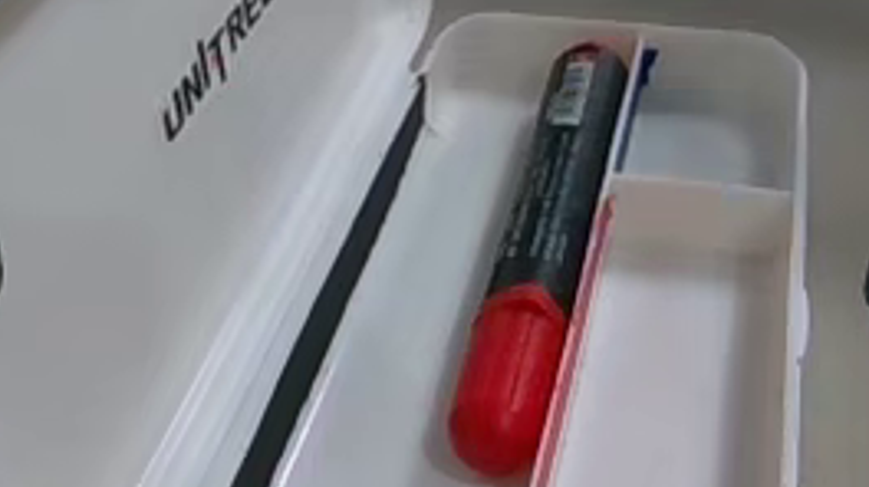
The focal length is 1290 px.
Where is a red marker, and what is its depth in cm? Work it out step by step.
Position in the image: (525, 274)
Edges: (502, 249), (582, 270)
Apparent size = √((582 - 502)² + (270 - 249)²) = 83 px
Real size ≈ 1.5 cm
Distance from the camera = focal length × real size / apparent size = 1290 × 1.5 / 83 = 23.3 cm
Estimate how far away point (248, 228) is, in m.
0.21
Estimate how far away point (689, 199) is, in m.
0.24
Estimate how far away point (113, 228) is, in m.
0.18
